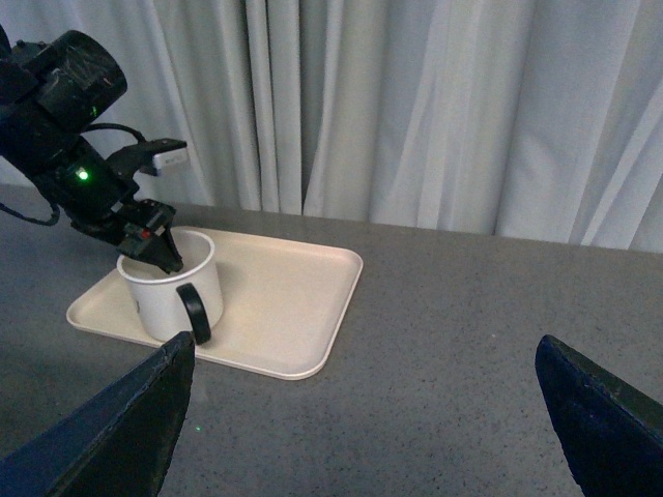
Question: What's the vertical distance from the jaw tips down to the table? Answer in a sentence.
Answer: The drop is 235 mm.

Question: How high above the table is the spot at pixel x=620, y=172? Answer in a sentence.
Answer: It's 124 mm up.

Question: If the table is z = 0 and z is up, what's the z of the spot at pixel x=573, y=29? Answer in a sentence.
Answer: It's 279 mm up.

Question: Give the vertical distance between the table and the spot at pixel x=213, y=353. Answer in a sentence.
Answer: It's 0 mm up.

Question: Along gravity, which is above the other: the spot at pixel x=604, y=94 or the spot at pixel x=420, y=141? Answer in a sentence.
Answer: The spot at pixel x=604, y=94 is higher.

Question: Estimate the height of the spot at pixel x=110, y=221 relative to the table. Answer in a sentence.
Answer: Its height is 138 mm.

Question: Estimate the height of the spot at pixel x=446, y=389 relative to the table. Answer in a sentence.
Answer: It's 0 mm up.

